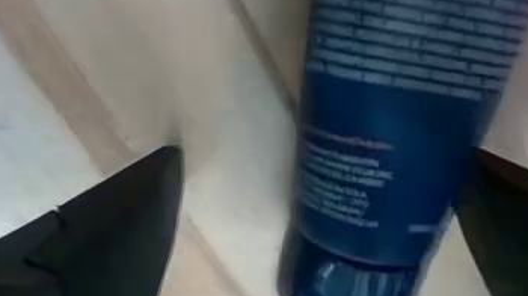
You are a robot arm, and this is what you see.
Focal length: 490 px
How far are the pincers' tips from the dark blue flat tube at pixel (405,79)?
Approximately 3.6 cm
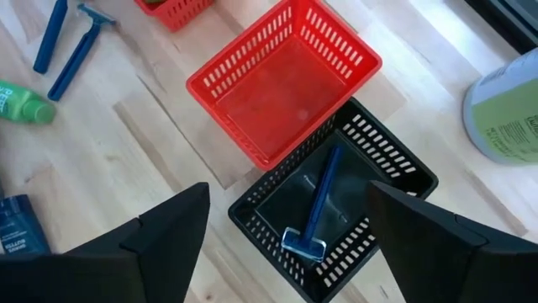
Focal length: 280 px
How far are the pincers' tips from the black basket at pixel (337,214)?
Approximately 18.9 cm
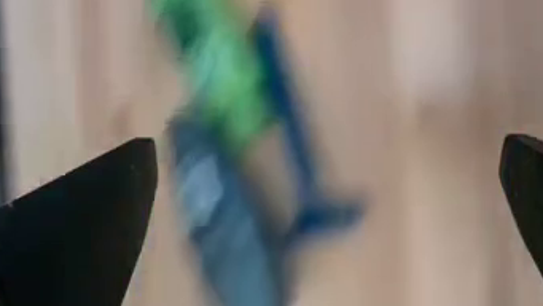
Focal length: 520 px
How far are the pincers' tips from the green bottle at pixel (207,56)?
Approximately 16.2 cm
